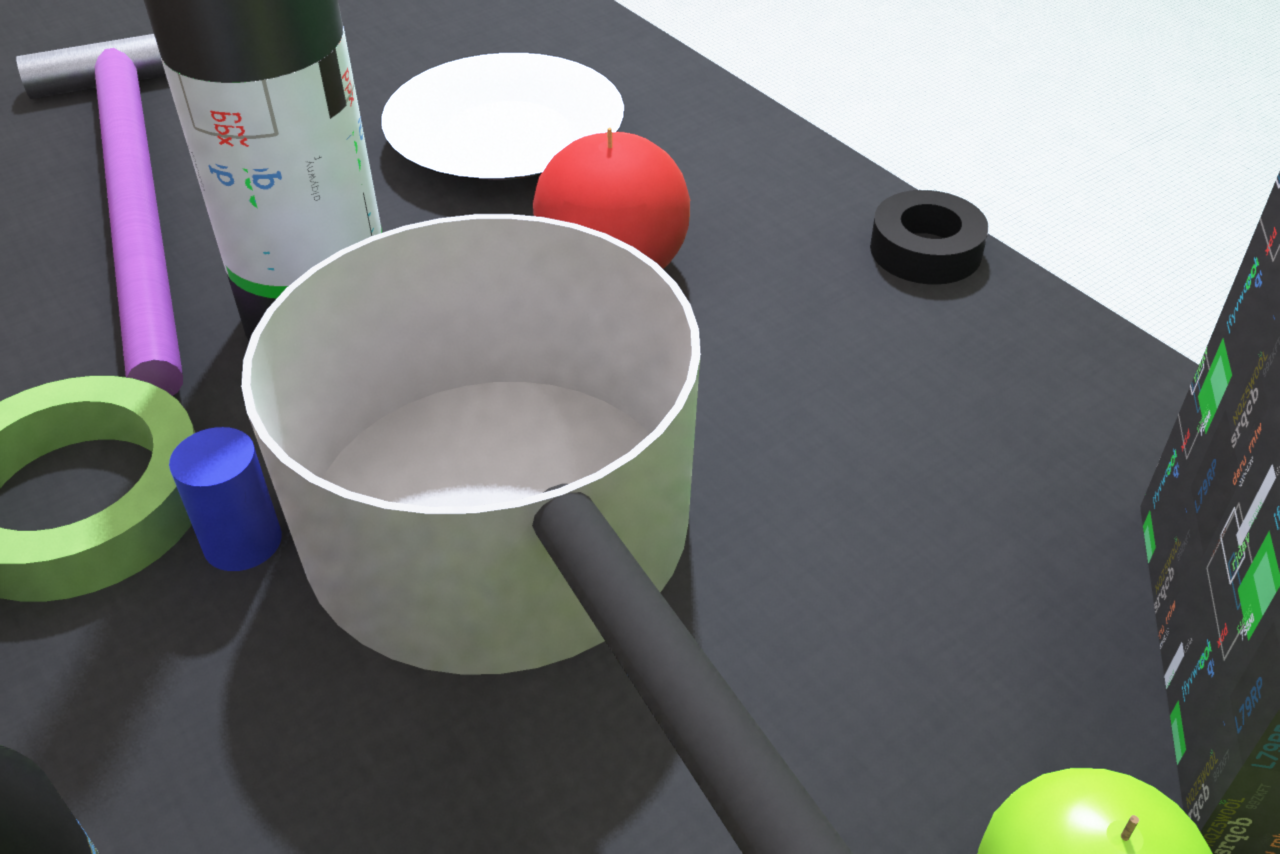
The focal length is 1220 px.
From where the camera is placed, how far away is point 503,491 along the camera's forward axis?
1.734 ft

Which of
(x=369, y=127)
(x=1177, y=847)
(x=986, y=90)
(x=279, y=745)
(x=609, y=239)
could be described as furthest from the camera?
(x=986, y=90)

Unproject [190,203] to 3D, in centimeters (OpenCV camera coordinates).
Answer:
(-25.5, -12.7, 69.5)

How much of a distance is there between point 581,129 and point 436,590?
0.388m

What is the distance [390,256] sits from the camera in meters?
0.516

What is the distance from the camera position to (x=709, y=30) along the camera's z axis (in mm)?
2695

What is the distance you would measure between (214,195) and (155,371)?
0.089 m

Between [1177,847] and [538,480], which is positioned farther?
[538,480]

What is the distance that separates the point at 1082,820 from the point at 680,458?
0.182m

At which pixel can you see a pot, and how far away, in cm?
(499, 414), 56.3 cm

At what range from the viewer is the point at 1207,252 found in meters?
2.098

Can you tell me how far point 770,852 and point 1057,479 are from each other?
0.301m

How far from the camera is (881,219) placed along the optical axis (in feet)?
2.118

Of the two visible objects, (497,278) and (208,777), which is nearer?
(208,777)

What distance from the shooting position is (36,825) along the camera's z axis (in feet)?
0.877

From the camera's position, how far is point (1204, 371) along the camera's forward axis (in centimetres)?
46.0

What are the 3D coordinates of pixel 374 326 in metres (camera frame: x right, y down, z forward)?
(-0.115, -0.044, 0.531)

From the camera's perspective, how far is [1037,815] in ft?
1.183
